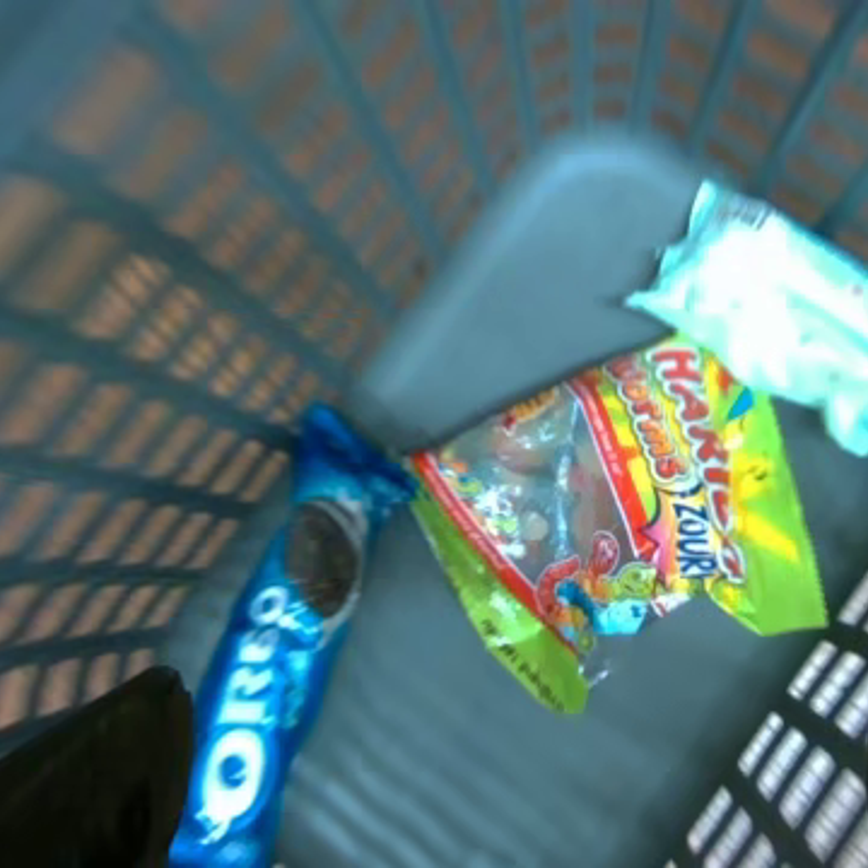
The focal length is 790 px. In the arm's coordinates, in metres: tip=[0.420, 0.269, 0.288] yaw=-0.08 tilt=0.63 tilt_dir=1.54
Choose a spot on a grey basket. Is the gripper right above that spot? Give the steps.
Grey basket: at (143, 220)
Where the gripper would land: (534, 611)
Gap right in the image ≈ -0.102 m
Gap up in the image ≈ 0.106 m
Image right, in the arm's axes = (cos(yaw), sin(yaw)) = (cos(-0.08), sin(-0.08)) = (0.997, -0.080)
Image up, in the arm's axes = (-sin(yaw), cos(yaw)) = (0.080, 0.997)
Move = gap right × image right + gap up × image up = -0.102 × (0.997, -0.080) + 0.106 × (0.080, 0.997) = (-0.093, 0.114) m
New position = tip + move = (0.420, 0.269) + (-0.093, 0.114) = (0.327, 0.383) m
Distance to move = √((-0.093)² + 0.114²) = 0.147 m
Lined up (within 0.02 m)? 0.147 ≥ 0.02, so no
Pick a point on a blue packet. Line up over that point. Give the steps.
Blue packet: at (261, 688)
Where the gripper would land: (534, 611)
Gap right in the image ≈ -0.105 m
Gap up in the image ≈ -0.029 m
Image right, in the arm's axes = (cos(yaw), sin(yaw)) = (cos(-0.08), sin(-0.08)) = (0.997, -0.080)
Image up, in the arm's axes = (-sin(yaw), cos(yaw)) = (0.080, 0.997)
Move = gap right × image right + gap up × image up = -0.105 × (0.997, -0.080) + (-0.029) × (0.080, 0.997) = (-0.107, -0.021) m
New position = tip + move = (0.420, 0.269) + (-0.107, -0.021) = (0.313, 0.248) m
Distance to move = √((-0.107)² + (-0.021)²) = 0.109 m
Lined up before the move (within 0.02 m)? 0.109 ≥ 0.02, so no
